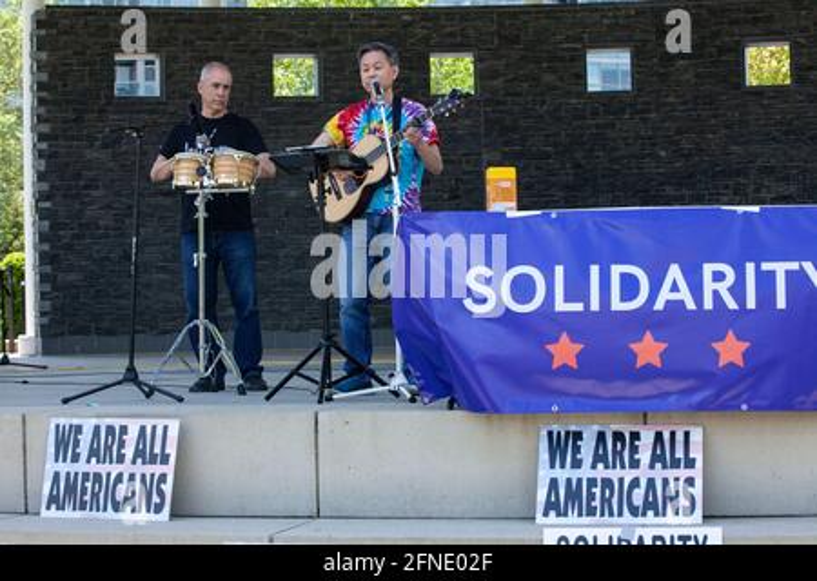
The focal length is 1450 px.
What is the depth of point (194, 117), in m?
8.949
